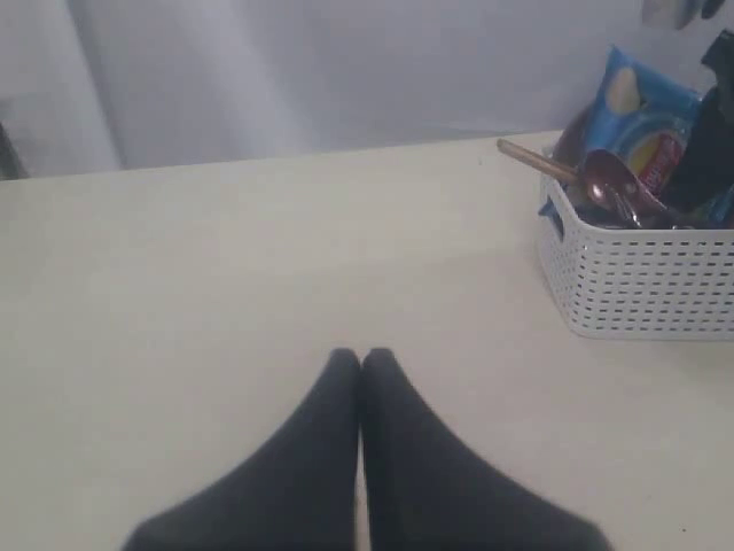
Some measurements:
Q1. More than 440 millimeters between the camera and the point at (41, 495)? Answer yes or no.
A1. No

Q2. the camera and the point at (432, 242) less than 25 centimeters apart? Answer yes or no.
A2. No

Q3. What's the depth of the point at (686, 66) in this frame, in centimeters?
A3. 67.8 centimeters.

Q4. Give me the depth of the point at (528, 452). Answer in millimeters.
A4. The depth is 321 millimeters.

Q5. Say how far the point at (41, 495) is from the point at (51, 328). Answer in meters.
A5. Around 0.153 meters, point to point.

